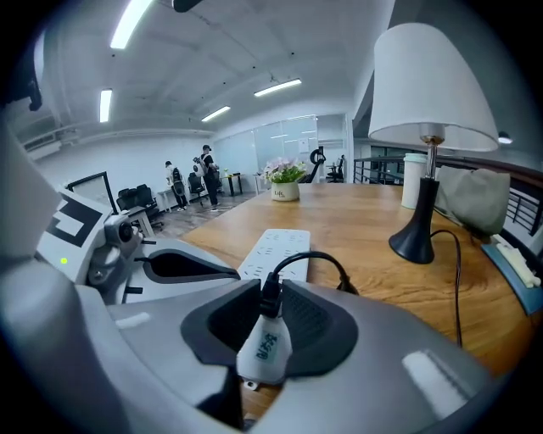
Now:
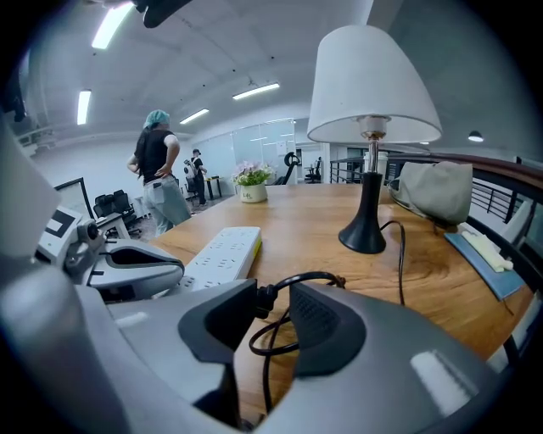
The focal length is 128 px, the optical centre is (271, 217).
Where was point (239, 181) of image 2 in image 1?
[272, 178]
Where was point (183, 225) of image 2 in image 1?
[214, 224]
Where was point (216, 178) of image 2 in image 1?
[238, 175]
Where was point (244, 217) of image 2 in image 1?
[278, 217]
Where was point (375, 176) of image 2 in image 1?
[433, 183]
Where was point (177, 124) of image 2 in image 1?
[199, 121]
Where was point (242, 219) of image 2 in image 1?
[276, 219]
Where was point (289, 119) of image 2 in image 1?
[312, 116]
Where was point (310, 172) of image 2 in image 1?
[333, 170]
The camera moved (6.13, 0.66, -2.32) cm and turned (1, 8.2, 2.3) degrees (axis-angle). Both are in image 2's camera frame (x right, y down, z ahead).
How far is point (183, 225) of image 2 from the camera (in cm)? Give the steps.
In image 1: (214, 224)
Lens distortion: too large to triangulate
Estimated depth: about 40.2 cm
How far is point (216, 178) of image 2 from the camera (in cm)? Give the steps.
In image 1: (238, 175)
Lens distortion: small
With the camera's turn undone = (238, 175) rotated by (-1, -8.2, -2.3) degrees = (216, 177)
Parallax in y = 177 - 178 = -1 px, too small to triangulate
Estimated depth: about 437.8 cm
